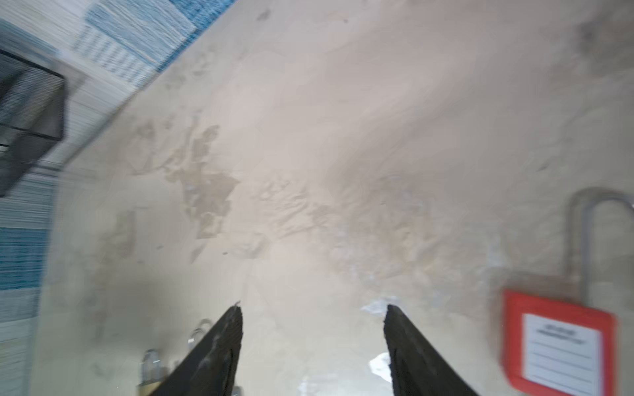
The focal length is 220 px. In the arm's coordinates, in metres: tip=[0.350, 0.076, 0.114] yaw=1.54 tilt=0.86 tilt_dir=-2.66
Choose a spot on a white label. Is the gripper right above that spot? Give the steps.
White label: pixel (562, 353)
Where the gripper would land: (373, 291)
Gap right in the image ≈ 0.099 m
Gap up in the image ≈ -0.019 m
Image right, in the arm's axes = (cos(yaw), sin(yaw)) = (cos(1.54), sin(1.54)) = (0.031, 1.000)
Image up, in the arm's axes = (-sin(yaw), cos(yaw)) = (-1.000, 0.031)
Move = gap right × image right + gap up × image up = 0.099 × (0.031, 1.000) + (-0.019) × (-1.000, 0.031) = (0.022, 0.098) m
New position = tip + move = (0.350, 0.076) + (0.022, 0.098) = (0.372, 0.174) m
Distance to move = √(0.022² + 0.098²) = 0.100 m
Lined up (within 0.02 m)? 0.100 ≥ 0.02, so no
